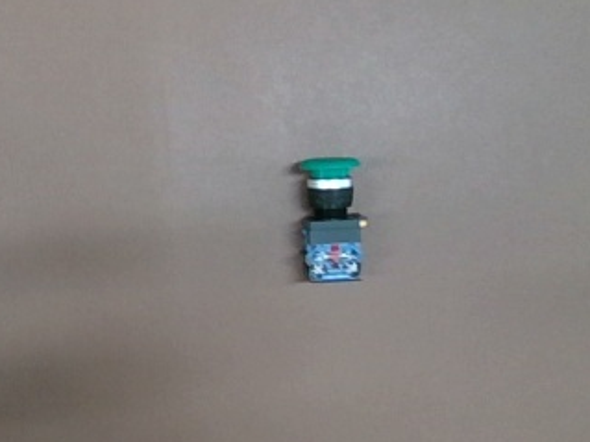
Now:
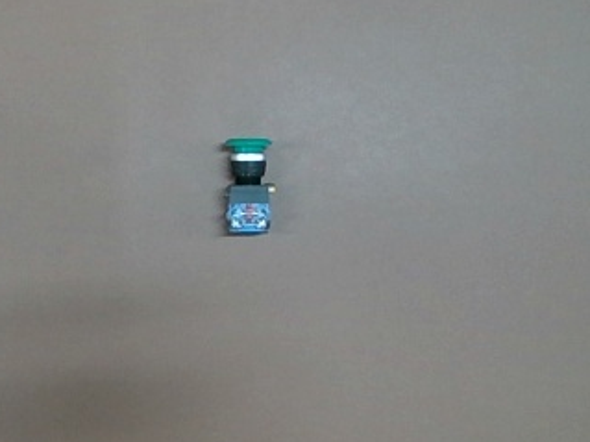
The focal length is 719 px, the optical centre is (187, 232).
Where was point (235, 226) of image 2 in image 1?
[318, 272]
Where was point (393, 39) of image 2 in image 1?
[508, 20]
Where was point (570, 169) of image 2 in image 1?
out of view
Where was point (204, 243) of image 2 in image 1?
[275, 291]
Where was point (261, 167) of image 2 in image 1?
[348, 195]
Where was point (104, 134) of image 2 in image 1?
[141, 158]
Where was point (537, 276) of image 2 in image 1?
out of view
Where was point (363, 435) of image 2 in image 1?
out of view
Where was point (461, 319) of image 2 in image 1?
out of view
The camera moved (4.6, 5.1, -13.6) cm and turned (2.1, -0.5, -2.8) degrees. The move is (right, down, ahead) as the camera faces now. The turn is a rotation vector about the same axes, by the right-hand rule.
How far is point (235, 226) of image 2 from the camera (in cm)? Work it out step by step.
In image 1: (318, 272)
Lens distortion: small
Without the rotation = (318, 272) rotated by (-2.1, 0.5, 2.8) degrees = (322, 305)
Disparity in x = 322 - 235 = 87 px
Pixels from centre = 322 - 187 = 135 px
Depth = (focal length * move right - pixels from centre * move ahead) / disparity = (719 * 4.6 - 135 * (-13.6)) / 87 = (3307.4 - (-1836)) / 87 = 5143.4 / 87 = 59.1 cm
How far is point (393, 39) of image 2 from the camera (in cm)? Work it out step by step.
In image 1: (508, 20)
Lens distortion: small
Without the rotation = (508, 20) rotated by (-2.1, 0.5, 2.8) degrees = (522, 63)
Disparity in x = 522 - 393 = 129 px
Pixels from centre = 522 - 187 = 335 px
Depth = (focal length * move right - pixels from centre * move ahead) / disparity = (719 * 4.6 - 335 * (-13.6)) / 129 = (3307.4 - (-4556)) / 129 = 7863.4 / 129 = 61.0 cm
